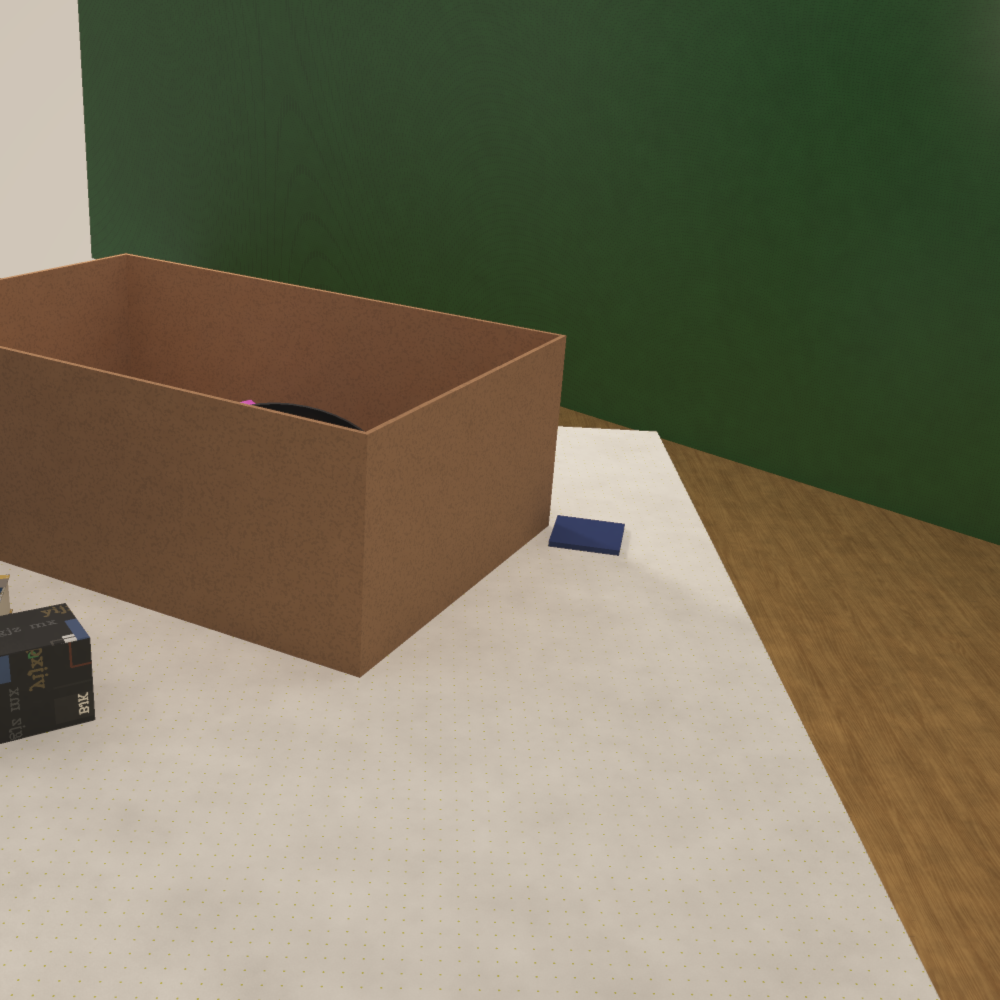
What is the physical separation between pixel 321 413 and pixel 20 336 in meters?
0.37

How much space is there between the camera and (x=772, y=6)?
142.65 inches

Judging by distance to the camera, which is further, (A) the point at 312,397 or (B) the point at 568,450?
(B) the point at 568,450

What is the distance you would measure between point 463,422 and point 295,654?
257 millimetres

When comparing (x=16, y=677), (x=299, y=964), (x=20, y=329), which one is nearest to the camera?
(x=299, y=964)

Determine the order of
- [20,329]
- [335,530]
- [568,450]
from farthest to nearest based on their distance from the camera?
1. [568,450]
2. [20,329]
3. [335,530]

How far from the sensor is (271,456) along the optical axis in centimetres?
101.8

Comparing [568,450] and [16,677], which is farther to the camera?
[568,450]

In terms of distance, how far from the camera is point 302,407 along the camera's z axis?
4.369ft

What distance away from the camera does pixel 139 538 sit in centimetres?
111.5

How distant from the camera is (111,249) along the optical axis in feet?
20.26

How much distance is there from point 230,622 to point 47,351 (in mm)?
538

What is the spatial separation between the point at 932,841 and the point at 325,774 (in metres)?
1.66

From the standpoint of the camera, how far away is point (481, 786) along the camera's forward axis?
91.8 centimetres

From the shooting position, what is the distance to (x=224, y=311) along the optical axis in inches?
58.69

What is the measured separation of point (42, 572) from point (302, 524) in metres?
0.32

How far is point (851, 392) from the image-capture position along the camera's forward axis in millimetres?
3756

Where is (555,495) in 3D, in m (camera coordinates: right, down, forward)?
(0.067, -0.005, 1.476)

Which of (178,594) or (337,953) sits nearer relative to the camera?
(337,953)

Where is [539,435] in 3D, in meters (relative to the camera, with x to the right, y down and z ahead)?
(0.042, -0.068, 1.301)

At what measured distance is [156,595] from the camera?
1.13 metres

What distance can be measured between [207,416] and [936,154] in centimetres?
293.3

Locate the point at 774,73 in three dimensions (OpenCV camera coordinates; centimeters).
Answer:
(81.9, -127.2, 366.9)
